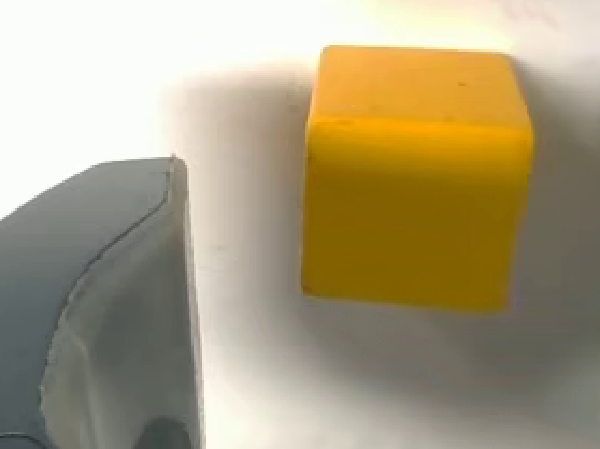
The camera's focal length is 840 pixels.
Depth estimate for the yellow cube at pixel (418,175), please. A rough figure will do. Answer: 6in.
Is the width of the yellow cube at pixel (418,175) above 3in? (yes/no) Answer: No.
